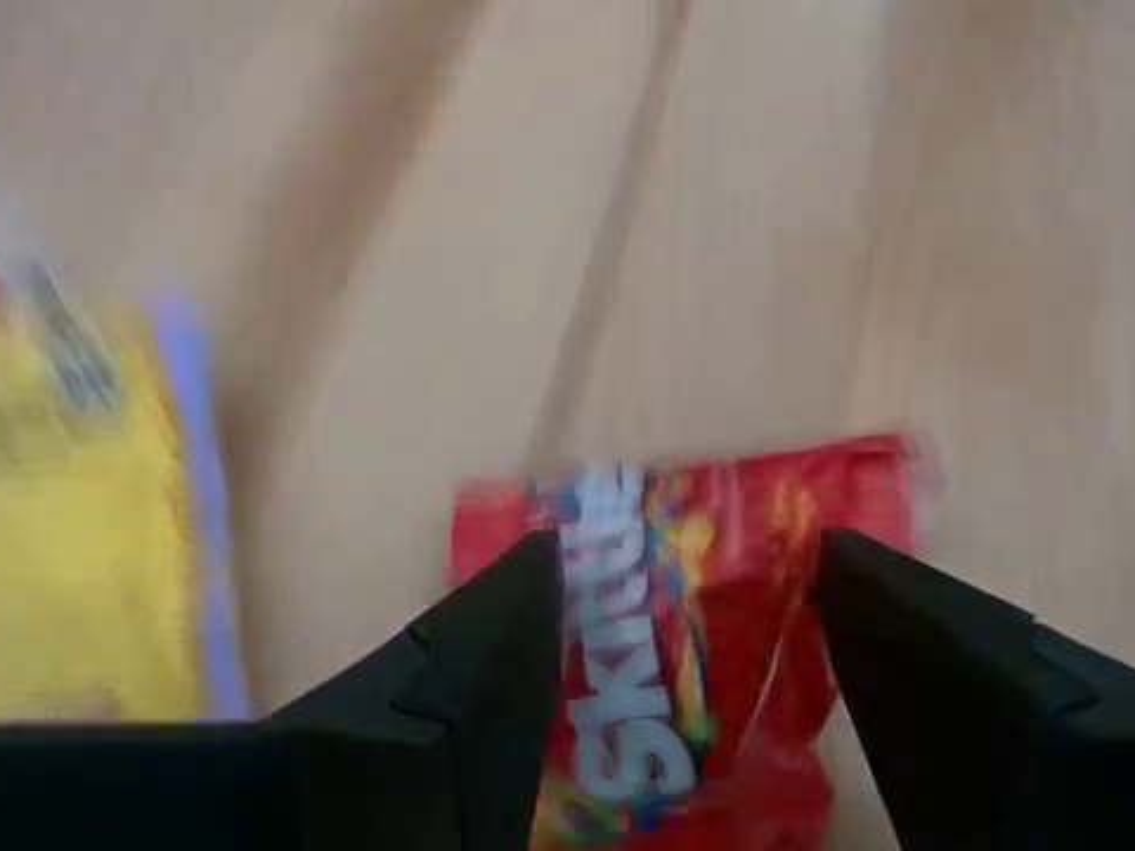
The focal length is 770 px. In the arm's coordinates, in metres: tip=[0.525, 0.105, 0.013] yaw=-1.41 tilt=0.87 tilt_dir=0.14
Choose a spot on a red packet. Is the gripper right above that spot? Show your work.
Red packet: at (672, 625)
Going straight down, the gripper lands at: (692, 562)
Error right in the picture: about -0.004 m
Error up in the picture: about -0.010 m
Picture right, in the arm's axes = (cos(yaw), sin(yaw)) = (cos(-1.41), sin(-1.41)) = (0.160, -0.987)
Picture up, in the arm's axes = (-sin(yaw), cos(yaw)) = (0.987, 0.160)
Move = error right * picture right + error up * picture up = -0.004 * (0.160, -0.987) + (-0.010) * (0.987, 0.160) = (-0.011, 0.002) m
Goal = tip + move = (0.525, 0.105) + (-0.011, 0.002) = (0.514, 0.107) m
Distance to move = sqrt((-0.011)^2 + 0.002^2) = 0.011 m
Lined up (within 0.02 m)? 0.011 < 0.02, so yes
